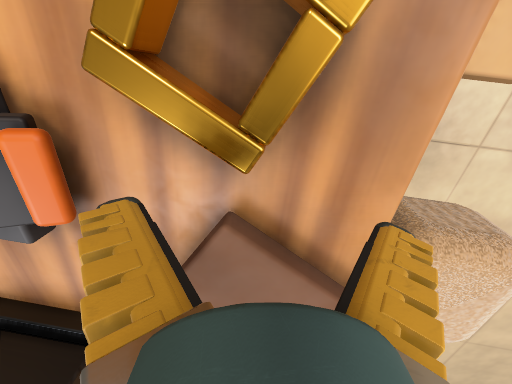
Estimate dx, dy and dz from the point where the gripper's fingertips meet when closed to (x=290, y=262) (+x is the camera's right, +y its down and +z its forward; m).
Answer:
(0.024, 0.031, 0.048)

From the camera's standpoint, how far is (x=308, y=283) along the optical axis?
0.164 m

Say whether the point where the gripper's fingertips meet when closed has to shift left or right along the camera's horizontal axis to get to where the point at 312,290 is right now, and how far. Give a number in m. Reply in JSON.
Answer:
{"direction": "right", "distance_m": 0.041}

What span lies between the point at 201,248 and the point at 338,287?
116 mm

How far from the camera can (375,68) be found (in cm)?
11.5

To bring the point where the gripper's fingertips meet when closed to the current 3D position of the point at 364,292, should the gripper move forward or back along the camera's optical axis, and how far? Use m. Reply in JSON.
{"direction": "back", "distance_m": 0.046}

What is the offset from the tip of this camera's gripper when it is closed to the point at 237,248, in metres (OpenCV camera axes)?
(-0.015, 0.018, 0.039)

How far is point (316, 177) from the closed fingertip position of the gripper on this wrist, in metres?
0.059

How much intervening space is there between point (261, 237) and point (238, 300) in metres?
0.061

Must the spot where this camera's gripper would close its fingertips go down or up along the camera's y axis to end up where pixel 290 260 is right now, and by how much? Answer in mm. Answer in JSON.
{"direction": "down", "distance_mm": 30}

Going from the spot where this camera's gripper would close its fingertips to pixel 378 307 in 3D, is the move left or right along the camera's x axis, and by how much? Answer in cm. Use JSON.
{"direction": "right", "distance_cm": 3.5}

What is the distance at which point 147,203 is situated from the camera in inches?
6.82

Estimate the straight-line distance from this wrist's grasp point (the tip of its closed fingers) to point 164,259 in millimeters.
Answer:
53

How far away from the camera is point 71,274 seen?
0.746 ft

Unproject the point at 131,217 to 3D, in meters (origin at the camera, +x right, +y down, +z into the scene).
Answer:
(-0.050, 0.010, 0.088)

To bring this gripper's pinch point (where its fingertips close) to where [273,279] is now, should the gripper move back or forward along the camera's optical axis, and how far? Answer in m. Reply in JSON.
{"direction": "forward", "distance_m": 0.049}

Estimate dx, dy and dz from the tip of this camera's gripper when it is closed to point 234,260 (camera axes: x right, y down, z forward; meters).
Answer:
(-0.017, 0.028, 0.045)

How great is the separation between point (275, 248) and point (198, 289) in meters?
0.074

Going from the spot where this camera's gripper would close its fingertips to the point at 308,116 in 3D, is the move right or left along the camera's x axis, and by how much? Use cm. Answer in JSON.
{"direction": "right", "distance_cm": 2.9}

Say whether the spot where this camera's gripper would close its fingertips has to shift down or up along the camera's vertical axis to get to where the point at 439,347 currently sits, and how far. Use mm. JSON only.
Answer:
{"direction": "down", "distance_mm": 18}
